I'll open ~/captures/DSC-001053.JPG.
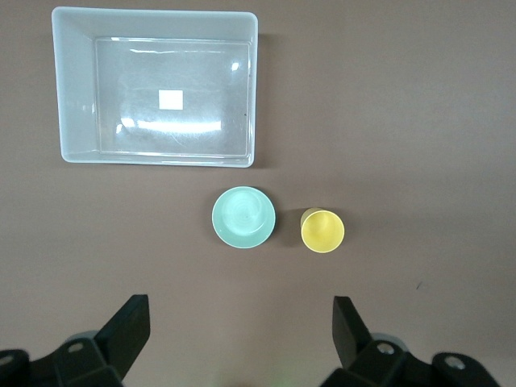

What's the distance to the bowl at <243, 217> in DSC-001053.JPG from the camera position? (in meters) 0.630
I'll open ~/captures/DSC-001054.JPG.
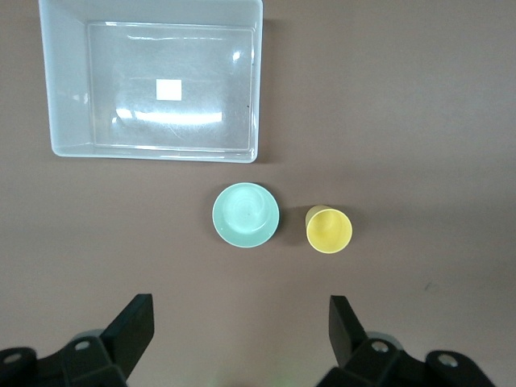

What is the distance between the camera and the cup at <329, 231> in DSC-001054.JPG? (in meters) 0.576
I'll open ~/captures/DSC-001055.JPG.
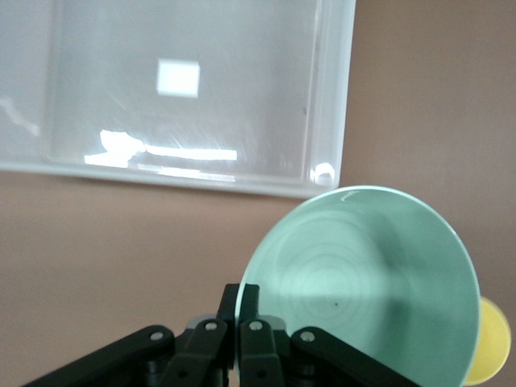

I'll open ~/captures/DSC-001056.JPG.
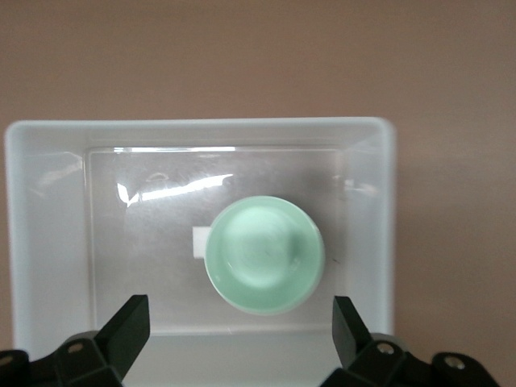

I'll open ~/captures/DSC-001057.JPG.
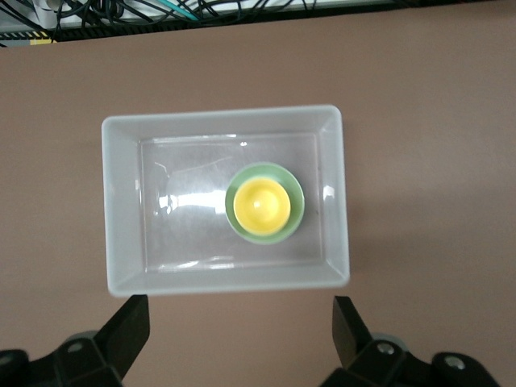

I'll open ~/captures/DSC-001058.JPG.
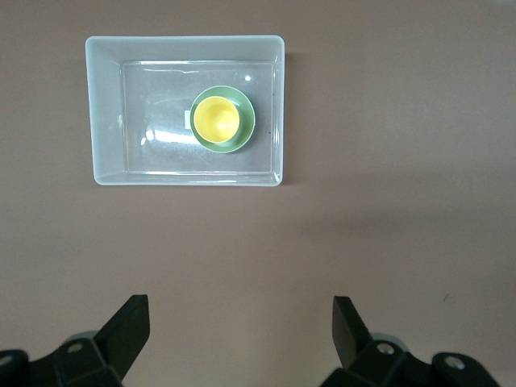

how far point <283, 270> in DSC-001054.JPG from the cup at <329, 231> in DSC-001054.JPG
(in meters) 0.124
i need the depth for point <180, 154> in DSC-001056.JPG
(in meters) 0.356
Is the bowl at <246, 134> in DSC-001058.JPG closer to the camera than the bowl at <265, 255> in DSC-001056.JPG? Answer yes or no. No
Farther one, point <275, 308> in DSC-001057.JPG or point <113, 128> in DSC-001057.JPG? point <275, 308> in DSC-001057.JPG
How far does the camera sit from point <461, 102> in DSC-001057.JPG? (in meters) 0.514
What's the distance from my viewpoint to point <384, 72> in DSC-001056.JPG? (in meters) 0.355
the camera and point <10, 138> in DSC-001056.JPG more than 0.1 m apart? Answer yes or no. Yes
